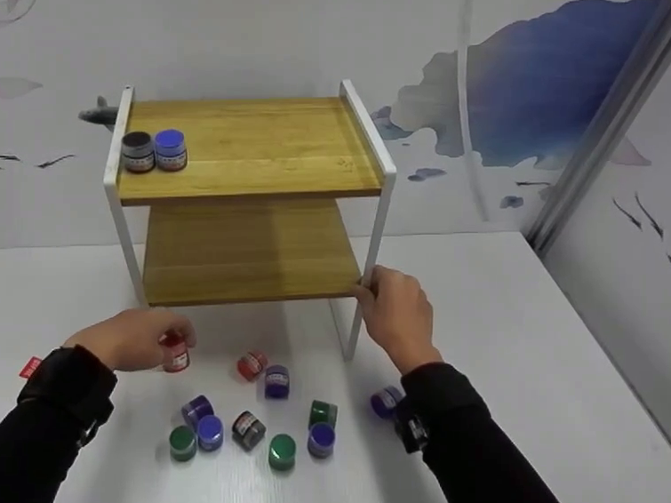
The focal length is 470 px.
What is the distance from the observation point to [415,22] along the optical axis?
0.666m

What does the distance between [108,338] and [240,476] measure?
29.0 centimetres

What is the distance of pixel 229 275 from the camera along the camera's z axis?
61.8 cm

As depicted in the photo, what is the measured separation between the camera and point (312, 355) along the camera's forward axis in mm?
748

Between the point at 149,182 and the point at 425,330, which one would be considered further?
the point at 425,330

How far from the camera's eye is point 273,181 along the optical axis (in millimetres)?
491

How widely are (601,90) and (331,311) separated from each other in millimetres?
547

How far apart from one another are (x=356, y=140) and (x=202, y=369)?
399 millimetres

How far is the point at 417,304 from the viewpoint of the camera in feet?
1.837

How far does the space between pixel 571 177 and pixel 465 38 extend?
1.167 ft

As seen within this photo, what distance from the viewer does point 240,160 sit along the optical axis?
0.511 metres

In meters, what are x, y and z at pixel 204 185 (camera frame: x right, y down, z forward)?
(-0.135, -0.068, 0.473)

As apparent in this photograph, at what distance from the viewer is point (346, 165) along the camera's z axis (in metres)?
0.527

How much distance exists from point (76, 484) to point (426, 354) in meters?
0.448

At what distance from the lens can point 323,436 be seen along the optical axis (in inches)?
24.84

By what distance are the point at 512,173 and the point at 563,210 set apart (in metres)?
0.125

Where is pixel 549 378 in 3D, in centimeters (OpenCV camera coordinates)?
(30.1, 18.2, 76.6)

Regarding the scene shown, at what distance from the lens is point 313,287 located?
628 mm

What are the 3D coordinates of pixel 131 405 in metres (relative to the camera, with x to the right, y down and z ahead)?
(-0.285, 0.217, 0.637)
